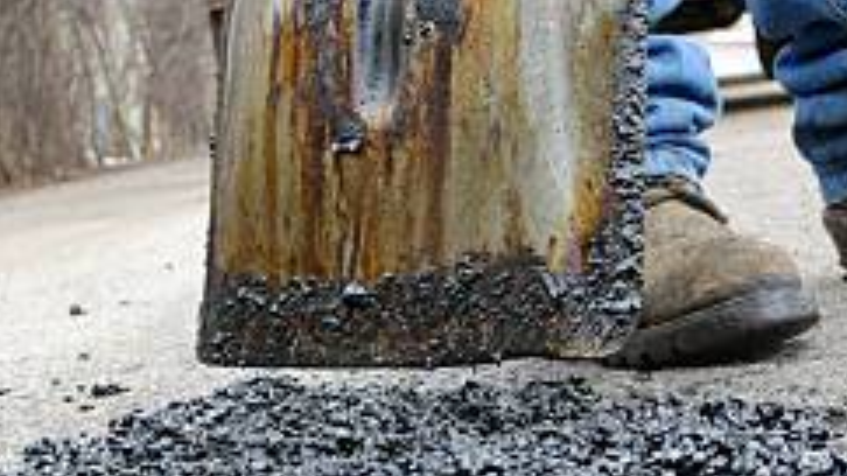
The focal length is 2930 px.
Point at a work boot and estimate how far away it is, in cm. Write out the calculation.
Pixel: (708, 285)
Opposite edges: (645, 187), (764, 351)
Span in the image = sqrt((764 - 645)**2 + (351 - 187)**2) = 203 px
Actual span ~ 14.9 cm
Distance = focal length * actual span / span in the image = 2930 * 14.9 / 203 = 215.1 cm
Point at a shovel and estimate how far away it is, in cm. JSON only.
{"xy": [446, 26], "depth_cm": 190.5}
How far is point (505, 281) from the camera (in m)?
1.849
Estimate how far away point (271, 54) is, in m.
1.961
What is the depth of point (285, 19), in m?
1.963
